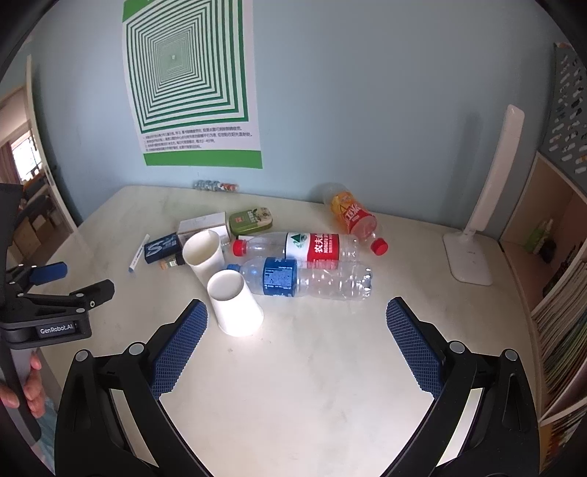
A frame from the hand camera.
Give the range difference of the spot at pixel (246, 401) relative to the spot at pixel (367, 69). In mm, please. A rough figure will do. Depth difference is -97 millimeters.
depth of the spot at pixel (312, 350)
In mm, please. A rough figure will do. Depth: 289 millimeters.
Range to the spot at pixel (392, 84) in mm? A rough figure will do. Somewhere near 334 millimeters.
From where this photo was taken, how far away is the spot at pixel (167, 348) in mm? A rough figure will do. About 68 millimeters.
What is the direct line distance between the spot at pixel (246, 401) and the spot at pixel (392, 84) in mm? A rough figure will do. 585 millimeters or so.
